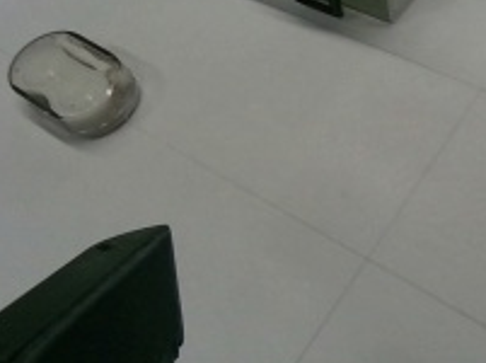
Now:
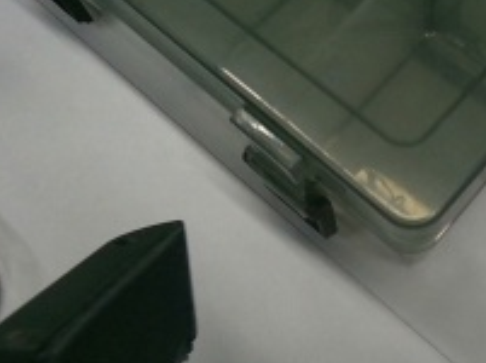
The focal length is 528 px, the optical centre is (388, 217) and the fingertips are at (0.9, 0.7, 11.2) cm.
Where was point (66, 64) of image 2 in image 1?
out of view
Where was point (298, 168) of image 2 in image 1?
out of view
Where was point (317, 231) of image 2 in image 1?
[332, 14]
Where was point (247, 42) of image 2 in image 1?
out of view
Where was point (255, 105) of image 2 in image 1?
out of view
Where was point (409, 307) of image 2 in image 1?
[394, 45]
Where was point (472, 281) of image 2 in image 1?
[428, 27]
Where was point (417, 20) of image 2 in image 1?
out of view
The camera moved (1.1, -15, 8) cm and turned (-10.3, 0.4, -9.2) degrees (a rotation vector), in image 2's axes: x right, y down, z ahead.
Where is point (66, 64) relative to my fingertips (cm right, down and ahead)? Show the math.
Same point in image 1: out of view, so can't triangulate
Depth: about 18.2 cm
Right of the camera = (x - centre x) * depth / focal length = (66 - 388) * 18.2 / 528 = -11.1 cm
Down from the camera = (y - centre y) * depth / focal length = (64 - 217) * 18.2 / 528 = -5.3 cm
From the fingertips = (right, down, depth) - fingertips = (-11.1, -5.3, 18.2) - (0.9, 0.7, 11.2) = (-12.0, -6.0, 7.0) cm
Between the fingers? no
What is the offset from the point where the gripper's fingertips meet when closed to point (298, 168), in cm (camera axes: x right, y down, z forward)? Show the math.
Same point in image 1: out of view, so can't triangulate
Depth: about 11.9 cm
Right of the camera = (x - centre x) * depth / focal length = (298 - 388) * 11.9 / 528 = -2.0 cm
Down from the camera = (y - centre y) * depth / focal length = (168 - 217) * 11.9 / 528 = -1.1 cm
From the fingertips = (right, down, depth) - fingertips = (-2.0, -1.1, 11.9) - (0.9, 0.7, 11.2) = (-2.9, -1.8, 0.7) cm
Between the fingers? maybe
